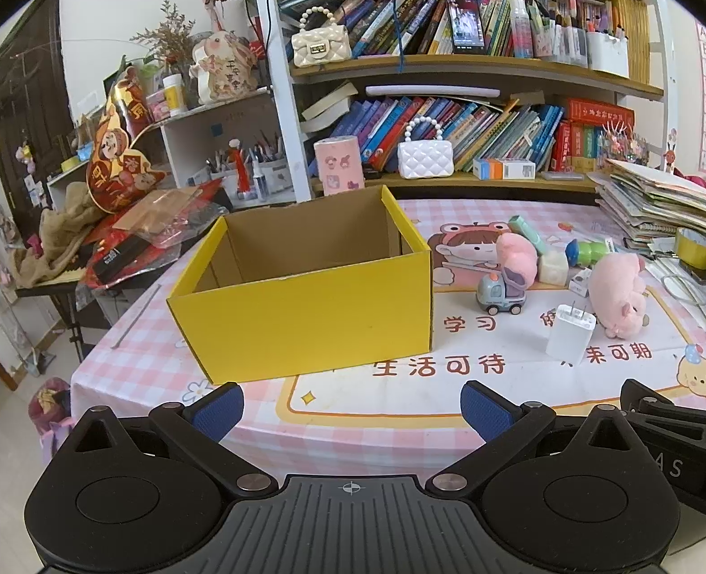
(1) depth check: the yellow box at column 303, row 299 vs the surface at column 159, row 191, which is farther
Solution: surface at column 159, row 191
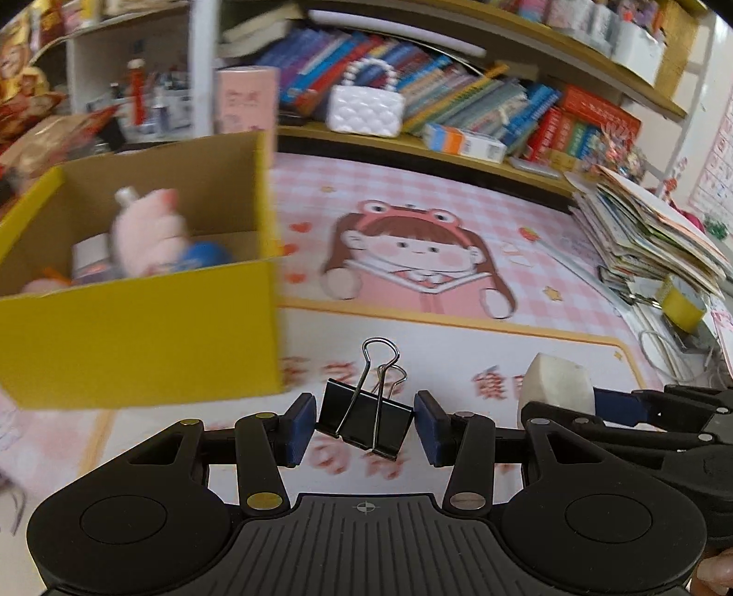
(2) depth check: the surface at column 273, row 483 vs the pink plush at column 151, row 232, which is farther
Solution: pink plush at column 151, row 232
